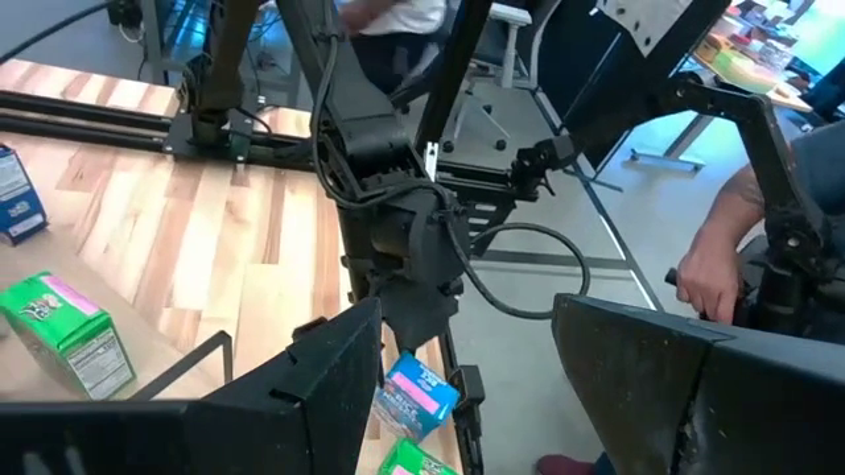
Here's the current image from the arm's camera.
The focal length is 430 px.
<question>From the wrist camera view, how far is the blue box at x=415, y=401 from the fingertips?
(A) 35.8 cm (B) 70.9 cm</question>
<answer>(A) 35.8 cm</answer>
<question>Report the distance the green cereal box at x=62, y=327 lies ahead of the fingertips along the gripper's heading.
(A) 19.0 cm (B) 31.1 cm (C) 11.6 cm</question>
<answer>(A) 19.0 cm</answer>
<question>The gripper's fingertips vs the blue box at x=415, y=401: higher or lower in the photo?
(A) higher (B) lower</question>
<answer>(A) higher</answer>
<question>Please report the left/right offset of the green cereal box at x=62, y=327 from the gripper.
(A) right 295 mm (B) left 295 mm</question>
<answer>(B) left 295 mm</answer>
